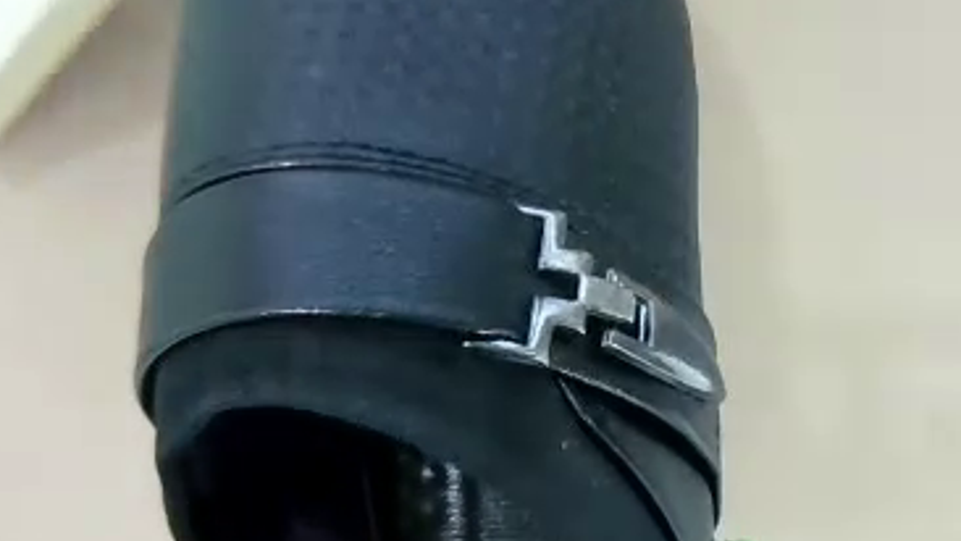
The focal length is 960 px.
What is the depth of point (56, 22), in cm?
27.5
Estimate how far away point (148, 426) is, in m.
0.414
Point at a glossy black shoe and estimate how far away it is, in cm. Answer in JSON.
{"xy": [434, 387], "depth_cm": 10.6}
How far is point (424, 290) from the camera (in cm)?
10.8
